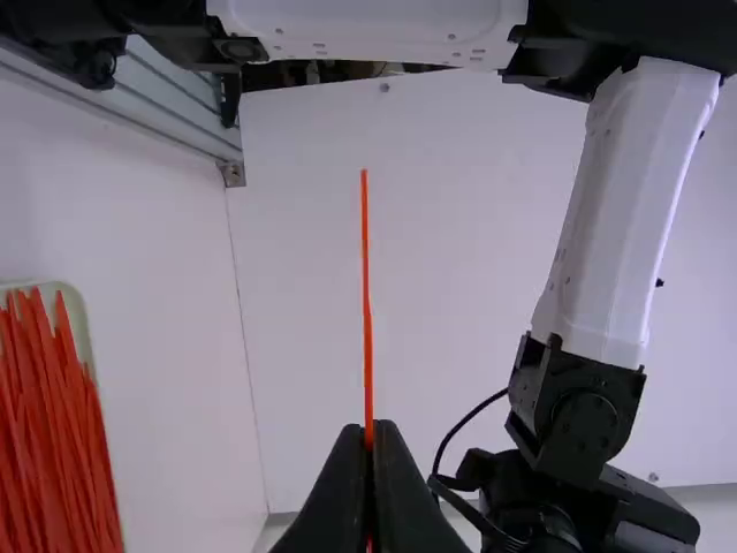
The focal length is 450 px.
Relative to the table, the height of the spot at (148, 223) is 0.0 cm.
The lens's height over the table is 28.4 cm.
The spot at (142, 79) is 3.5 cm above the table.
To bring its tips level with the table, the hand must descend 27.5 cm.
